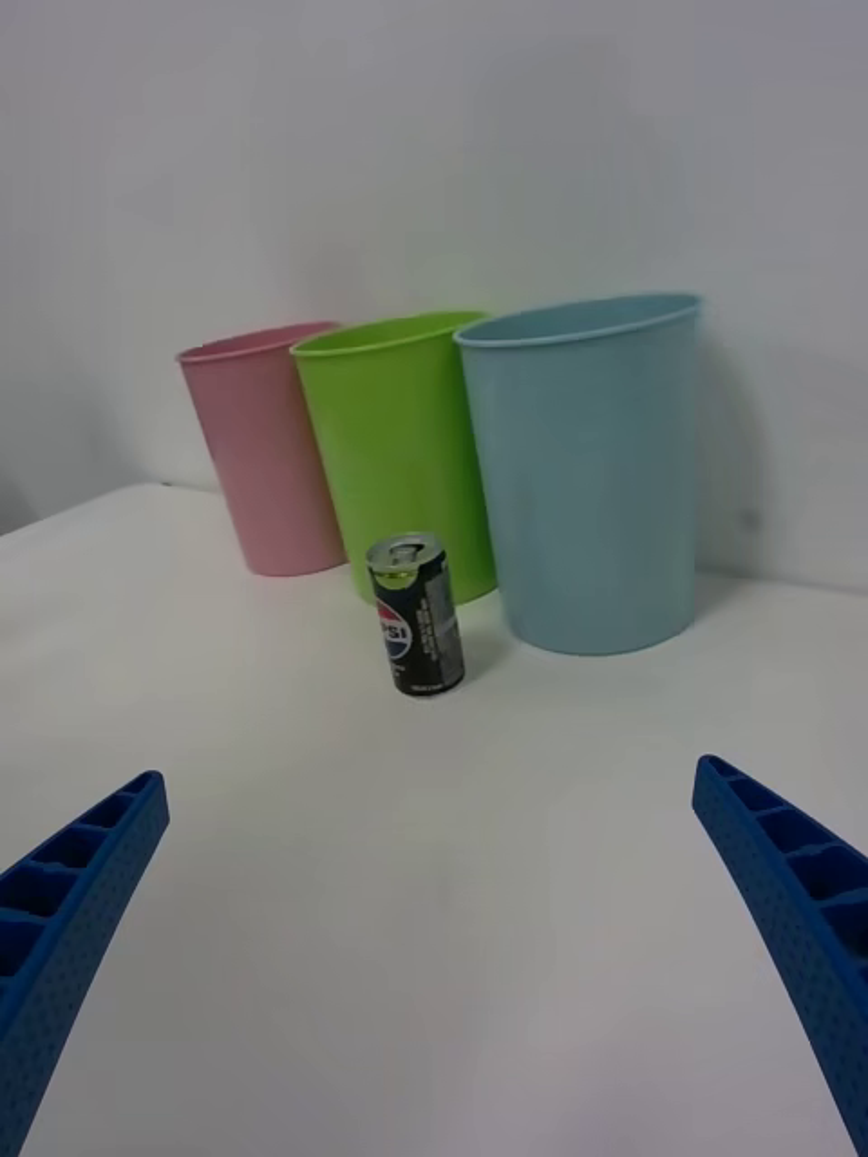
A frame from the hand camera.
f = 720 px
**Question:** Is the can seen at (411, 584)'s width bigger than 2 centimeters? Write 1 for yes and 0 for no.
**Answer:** 1

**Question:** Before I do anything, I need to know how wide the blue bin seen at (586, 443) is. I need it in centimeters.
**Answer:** 14.0

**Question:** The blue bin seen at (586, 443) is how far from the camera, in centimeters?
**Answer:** 43.7

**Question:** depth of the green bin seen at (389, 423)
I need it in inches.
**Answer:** 21.2

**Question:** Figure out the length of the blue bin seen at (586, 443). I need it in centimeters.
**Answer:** 26.6

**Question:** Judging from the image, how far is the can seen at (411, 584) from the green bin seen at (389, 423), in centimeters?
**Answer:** 15.0

